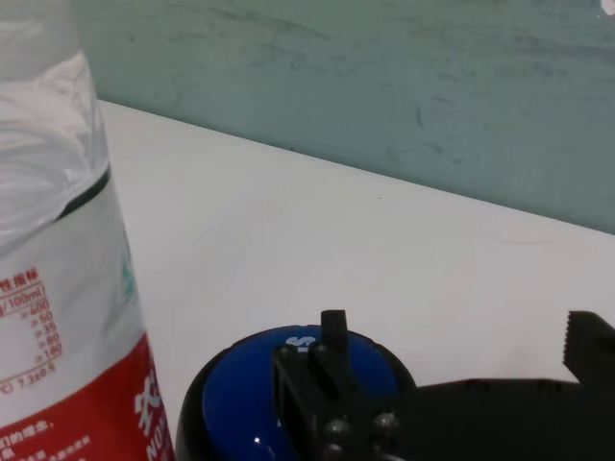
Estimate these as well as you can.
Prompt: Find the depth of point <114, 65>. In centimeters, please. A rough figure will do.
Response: 60

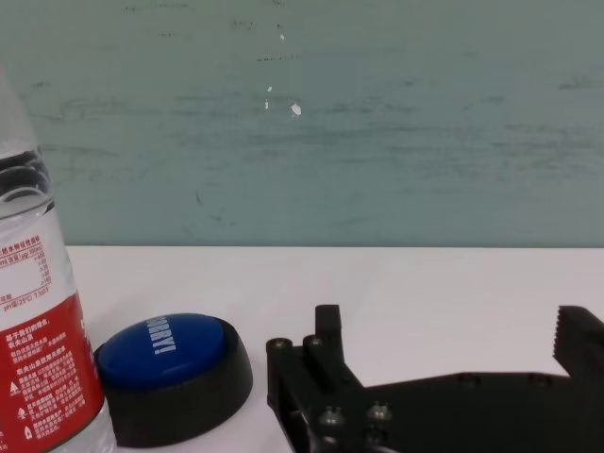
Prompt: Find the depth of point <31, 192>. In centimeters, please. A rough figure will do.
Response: 21

